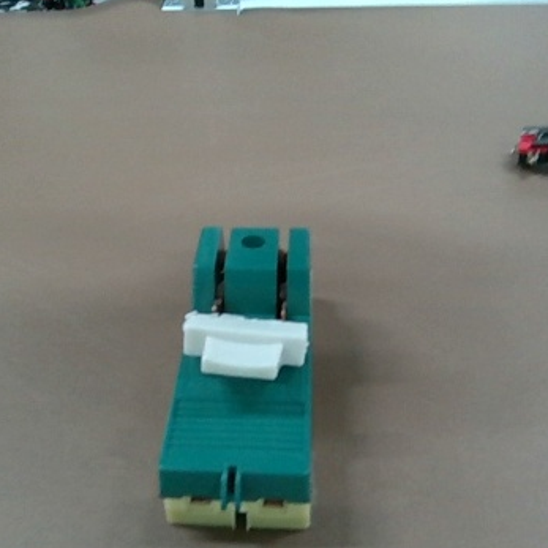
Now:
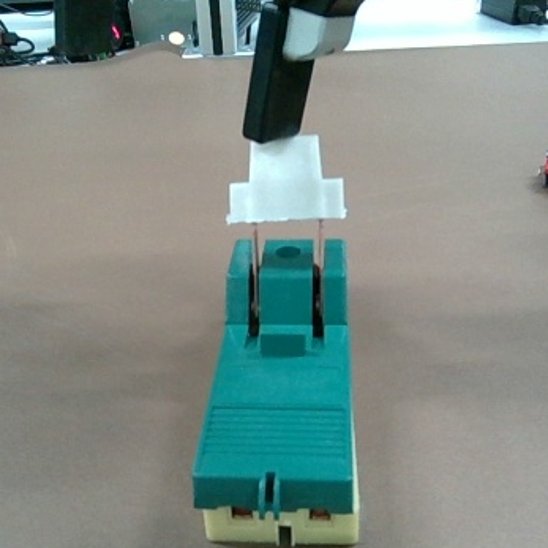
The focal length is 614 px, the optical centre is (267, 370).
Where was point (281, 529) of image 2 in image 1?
[238, 515]
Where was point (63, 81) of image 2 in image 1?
[38, 30]
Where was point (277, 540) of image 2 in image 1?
[233, 525]
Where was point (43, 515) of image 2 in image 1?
[12, 496]
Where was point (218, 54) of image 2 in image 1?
[199, 7]
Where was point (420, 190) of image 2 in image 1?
[395, 165]
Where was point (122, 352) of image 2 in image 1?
[92, 332]
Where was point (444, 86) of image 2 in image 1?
[427, 50]
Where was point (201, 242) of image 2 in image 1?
[173, 216]
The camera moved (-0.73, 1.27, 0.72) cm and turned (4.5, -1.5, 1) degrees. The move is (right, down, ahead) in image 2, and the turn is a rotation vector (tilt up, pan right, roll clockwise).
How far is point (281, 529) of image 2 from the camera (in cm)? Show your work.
Match in image 1: (238, 515)
Lens distortion: small
With the camera's turn undone = (238, 515) rotated by (-4.5, 1.5, -1) degrees = (257, 567)
Shift in y = 567 - 529 = 38 px
Pixels from centre = 567 - 370 = 197 px
Depth = (focal length · move down - pixels from centre · move ahead) / shift = (614 · 1.27 - 197 · 0.72) / 38 = (779.78 - 141.84) / 38 = 637.94 / 38 = 16.8 cm
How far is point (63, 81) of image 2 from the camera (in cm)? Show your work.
Match in image 1: (38, 30)
Lens distortion: small
With the camera's turn undone = (38, 30) rotated by (-4.5, 1.5, -1) degrees = (59, 97)
Shift in y = 97 - 81 = 16 px
Pixels from centre = 97 - 370 = -273 px
Depth = (focal length · move down - pixels from centre · move ahead) / shift = (614 · 1.27 - (-273) · 0.72) / 16 = (779.78 - (-196.56)) / 16 = 976.34 / 16 = 61.0 cm
